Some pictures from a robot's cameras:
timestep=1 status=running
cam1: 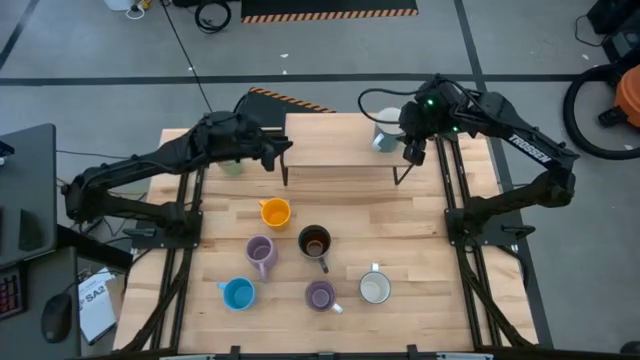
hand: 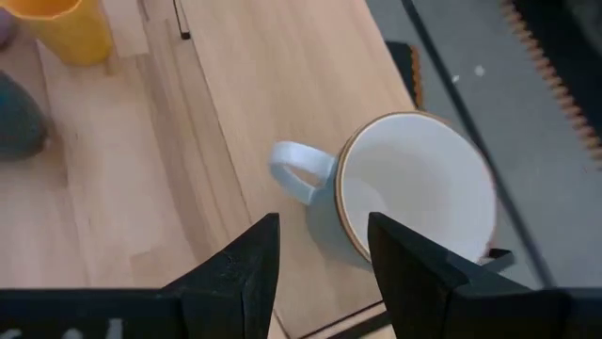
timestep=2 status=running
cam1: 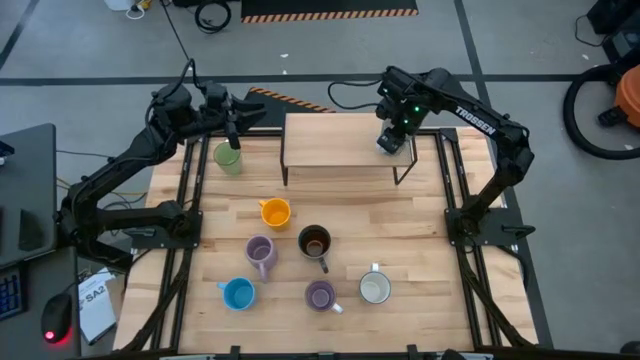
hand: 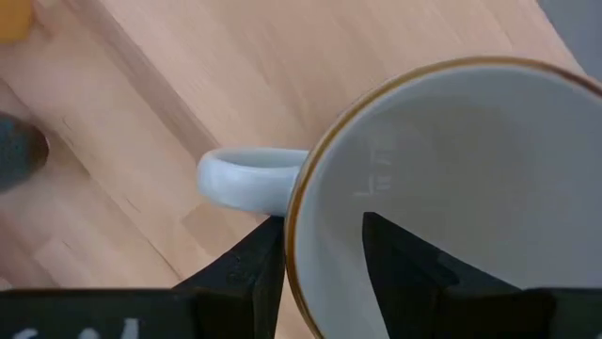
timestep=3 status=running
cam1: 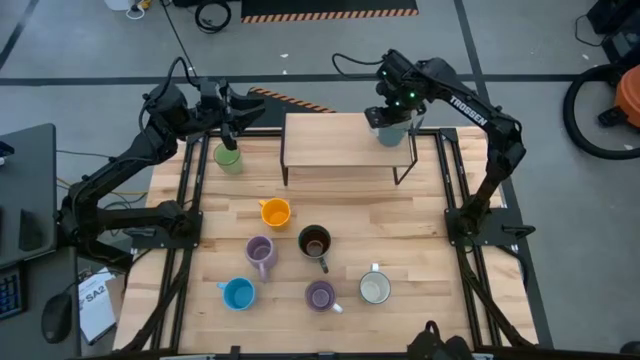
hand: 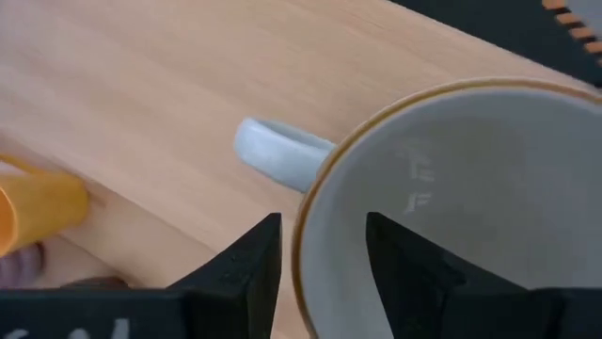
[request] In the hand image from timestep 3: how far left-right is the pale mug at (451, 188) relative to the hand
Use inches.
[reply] Right: 2.3 inches.
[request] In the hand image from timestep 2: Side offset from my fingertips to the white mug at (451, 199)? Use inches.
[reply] Right: 2.0 inches.
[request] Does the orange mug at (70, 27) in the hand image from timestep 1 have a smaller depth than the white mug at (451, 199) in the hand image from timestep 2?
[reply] No.
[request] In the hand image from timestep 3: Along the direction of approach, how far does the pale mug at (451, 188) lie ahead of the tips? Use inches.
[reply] 1.1 inches.
